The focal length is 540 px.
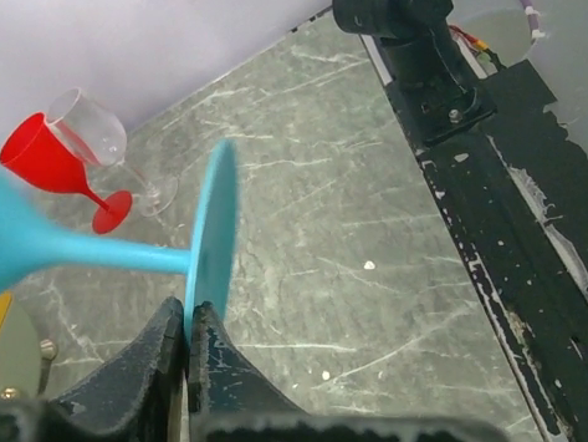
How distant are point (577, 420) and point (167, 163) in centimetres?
57.0

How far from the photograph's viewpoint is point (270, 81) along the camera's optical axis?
74.1cm

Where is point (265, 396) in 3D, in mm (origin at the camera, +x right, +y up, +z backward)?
(-5, -28, -83)

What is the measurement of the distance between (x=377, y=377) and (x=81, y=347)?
37.0 cm

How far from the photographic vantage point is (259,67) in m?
0.78

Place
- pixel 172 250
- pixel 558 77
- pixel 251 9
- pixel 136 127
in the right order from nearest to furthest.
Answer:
1. pixel 172 250
2. pixel 558 77
3. pixel 251 9
4. pixel 136 127

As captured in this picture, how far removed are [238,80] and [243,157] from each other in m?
0.17

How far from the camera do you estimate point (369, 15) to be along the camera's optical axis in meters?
0.50

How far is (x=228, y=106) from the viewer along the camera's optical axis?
75.7cm

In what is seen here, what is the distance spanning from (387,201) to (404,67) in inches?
5.45

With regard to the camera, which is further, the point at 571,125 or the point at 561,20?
the point at 561,20

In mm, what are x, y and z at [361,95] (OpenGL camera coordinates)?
(73, 142, -634)

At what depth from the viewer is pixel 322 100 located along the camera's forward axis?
0.66 meters

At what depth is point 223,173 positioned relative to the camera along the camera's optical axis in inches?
6.15

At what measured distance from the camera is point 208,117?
764 mm

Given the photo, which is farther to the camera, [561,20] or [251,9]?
[251,9]

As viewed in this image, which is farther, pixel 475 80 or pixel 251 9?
pixel 251 9

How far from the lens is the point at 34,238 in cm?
15.2

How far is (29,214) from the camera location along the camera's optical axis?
6.12 inches

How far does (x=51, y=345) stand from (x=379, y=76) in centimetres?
50.5

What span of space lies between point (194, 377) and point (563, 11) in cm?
58.3

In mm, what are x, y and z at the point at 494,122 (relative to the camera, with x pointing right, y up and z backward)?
(177, 87, -517)

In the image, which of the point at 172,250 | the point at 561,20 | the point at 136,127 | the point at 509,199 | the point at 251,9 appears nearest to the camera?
the point at 172,250
